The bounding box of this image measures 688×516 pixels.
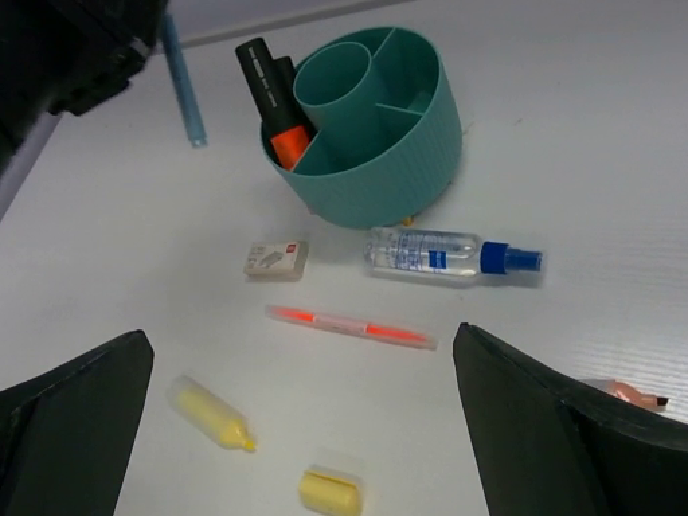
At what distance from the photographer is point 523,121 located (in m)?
0.445

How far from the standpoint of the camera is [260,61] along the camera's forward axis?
15.54 inches

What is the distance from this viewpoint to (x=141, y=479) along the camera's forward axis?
0.419 m

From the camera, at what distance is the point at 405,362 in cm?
38.0

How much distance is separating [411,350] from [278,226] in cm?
18.6

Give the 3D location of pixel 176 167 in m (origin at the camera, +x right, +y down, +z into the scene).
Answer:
(-0.195, -0.106, 0.613)

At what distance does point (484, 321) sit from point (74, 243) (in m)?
0.495

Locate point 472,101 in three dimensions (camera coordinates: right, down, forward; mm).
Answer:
(113, -139, 479)

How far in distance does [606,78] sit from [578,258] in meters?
0.165

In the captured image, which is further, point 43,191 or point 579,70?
point 43,191

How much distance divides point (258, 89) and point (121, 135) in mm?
386

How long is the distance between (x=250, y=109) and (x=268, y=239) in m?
0.194

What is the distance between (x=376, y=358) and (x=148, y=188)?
37.2 centimetres

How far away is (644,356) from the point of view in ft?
1.054

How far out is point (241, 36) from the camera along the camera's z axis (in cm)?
69.5

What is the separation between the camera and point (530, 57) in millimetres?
477

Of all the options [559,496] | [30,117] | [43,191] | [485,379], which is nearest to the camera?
[559,496]

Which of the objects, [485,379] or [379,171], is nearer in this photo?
[485,379]

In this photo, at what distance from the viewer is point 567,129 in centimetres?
42.4

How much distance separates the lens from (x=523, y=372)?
10.6cm

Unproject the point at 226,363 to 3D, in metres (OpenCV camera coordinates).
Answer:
(-0.099, 0.089, 0.443)

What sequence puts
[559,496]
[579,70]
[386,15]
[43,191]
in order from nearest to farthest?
1. [559,496]
2. [579,70]
3. [386,15]
4. [43,191]

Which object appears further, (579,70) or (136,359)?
(579,70)
